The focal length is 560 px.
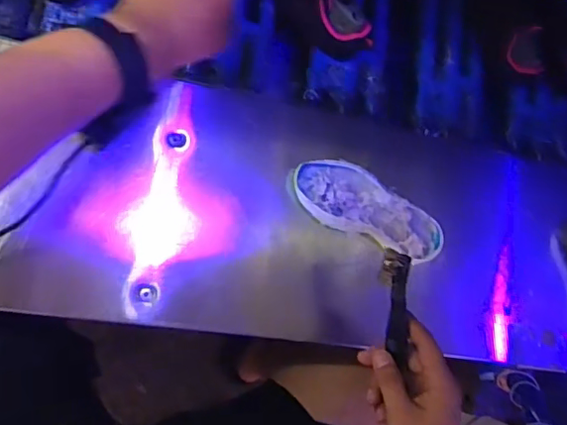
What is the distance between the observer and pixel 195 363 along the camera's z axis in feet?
4.291

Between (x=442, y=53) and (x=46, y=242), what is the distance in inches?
21.48

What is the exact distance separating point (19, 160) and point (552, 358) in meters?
0.605

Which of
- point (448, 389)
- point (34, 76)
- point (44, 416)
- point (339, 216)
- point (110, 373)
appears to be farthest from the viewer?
point (110, 373)

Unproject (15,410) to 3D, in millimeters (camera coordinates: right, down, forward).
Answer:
(-287, 212, 646)

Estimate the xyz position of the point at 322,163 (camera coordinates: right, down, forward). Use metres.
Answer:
(0.042, -0.051, 0.573)

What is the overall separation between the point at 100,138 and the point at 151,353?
0.897 metres

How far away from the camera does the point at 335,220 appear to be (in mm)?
579

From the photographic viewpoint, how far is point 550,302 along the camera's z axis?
2.456 feet

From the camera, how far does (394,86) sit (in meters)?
0.686

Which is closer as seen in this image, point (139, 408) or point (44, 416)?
point (44, 416)

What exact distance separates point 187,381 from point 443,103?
0.895 m

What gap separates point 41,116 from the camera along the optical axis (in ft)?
1.292

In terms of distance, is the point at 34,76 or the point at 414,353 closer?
the point at 34,76

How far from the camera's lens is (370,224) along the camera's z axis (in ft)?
1.921

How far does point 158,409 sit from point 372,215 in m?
0.884

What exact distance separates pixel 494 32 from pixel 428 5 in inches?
3.80

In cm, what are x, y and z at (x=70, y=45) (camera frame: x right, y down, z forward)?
(-14.7, -11.8, 39.9)

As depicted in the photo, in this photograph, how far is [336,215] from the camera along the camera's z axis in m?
0.579

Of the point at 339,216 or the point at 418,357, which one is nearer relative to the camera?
the point at 418,357

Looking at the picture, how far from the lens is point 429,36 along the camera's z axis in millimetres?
714

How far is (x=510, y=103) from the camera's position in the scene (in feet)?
2.401

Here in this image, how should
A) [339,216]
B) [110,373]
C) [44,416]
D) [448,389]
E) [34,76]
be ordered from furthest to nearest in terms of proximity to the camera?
[110,373], [44,416], [339,216], [448,389], [34,76]
